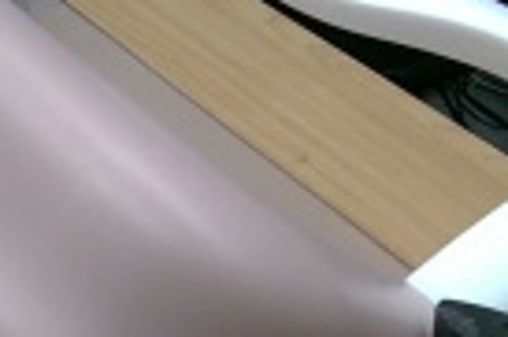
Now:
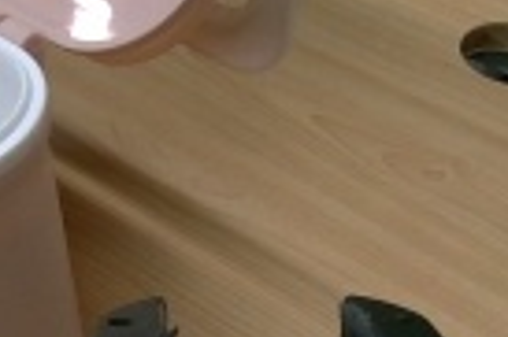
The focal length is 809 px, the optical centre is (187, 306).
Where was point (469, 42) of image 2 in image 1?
out of view
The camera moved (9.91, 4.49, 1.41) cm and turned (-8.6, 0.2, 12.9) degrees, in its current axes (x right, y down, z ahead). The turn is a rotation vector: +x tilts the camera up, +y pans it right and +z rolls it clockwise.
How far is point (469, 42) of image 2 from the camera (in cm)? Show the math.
In image 1: out of view, so can't triangulate
Estimated depth ≈ 40.8 cm
